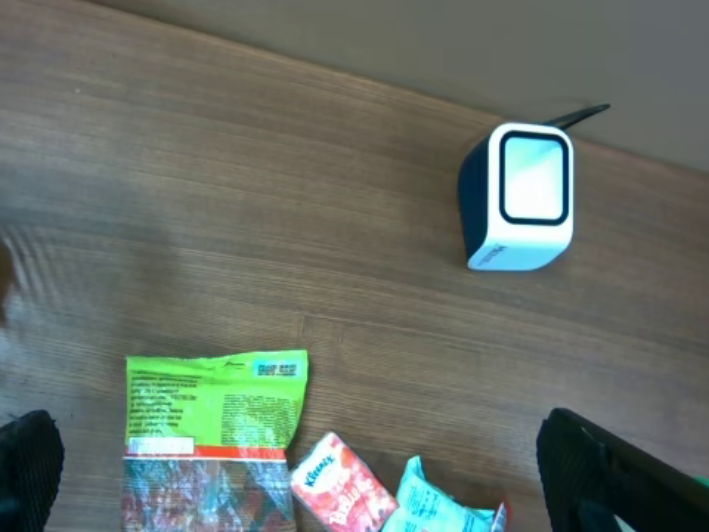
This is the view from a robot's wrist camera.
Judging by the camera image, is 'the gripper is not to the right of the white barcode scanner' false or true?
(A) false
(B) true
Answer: B
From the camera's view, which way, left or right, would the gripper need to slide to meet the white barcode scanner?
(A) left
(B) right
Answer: B
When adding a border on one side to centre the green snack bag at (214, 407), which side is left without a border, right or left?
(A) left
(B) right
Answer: B
